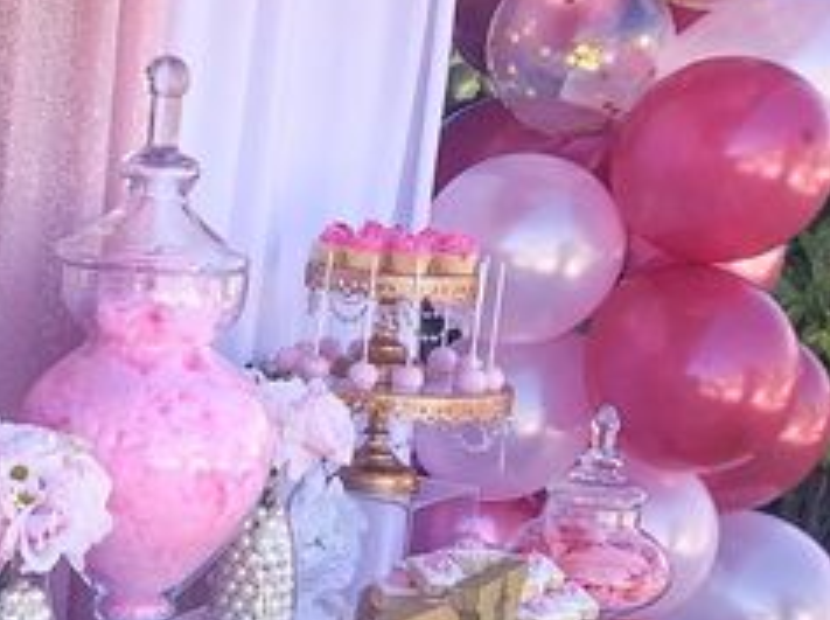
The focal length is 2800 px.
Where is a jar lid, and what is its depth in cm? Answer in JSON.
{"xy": [155, 197], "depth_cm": 210.7}
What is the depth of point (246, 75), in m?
2.567
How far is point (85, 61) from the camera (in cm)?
229.1
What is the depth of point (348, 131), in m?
2.796
